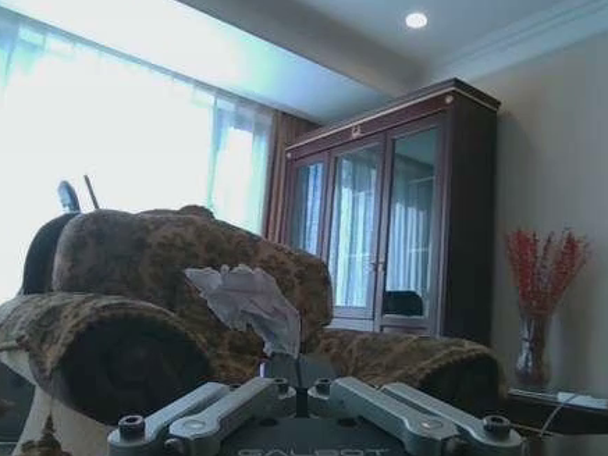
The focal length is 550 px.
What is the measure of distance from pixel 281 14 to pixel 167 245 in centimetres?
206.0

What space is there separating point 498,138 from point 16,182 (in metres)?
2.788

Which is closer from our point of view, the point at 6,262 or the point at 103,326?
the point at 103,326

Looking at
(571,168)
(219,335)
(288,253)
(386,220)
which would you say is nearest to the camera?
(219,335)

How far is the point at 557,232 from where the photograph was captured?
2.765m

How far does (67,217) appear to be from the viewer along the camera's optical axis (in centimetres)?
159.8

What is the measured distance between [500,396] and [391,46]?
2.573 metres

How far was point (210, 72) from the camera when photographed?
3.662 m

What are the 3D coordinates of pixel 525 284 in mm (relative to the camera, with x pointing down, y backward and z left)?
(266, -2614, -1037)

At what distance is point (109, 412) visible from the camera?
2.898 ft

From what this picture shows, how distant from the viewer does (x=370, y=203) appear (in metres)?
3.335

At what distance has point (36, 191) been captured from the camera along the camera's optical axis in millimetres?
3137

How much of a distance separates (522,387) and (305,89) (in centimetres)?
231.2

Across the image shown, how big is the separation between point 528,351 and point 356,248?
3.853ft

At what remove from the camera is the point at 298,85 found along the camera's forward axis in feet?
12.139

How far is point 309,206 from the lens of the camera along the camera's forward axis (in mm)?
3865

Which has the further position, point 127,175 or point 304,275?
point 127,175

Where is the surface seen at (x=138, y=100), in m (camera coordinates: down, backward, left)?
(-0.852, -3.592, 1.107)

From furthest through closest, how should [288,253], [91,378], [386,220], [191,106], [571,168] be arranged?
[191,106] → [386,220] → [571,168] → [288,253] → [91,378]

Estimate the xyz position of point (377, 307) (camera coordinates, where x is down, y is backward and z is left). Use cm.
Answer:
(45.2, -309.4, -41.2)

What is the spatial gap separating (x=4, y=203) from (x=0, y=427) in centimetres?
136.8

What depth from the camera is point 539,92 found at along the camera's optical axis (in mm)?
3006

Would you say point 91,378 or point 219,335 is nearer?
point 91,378
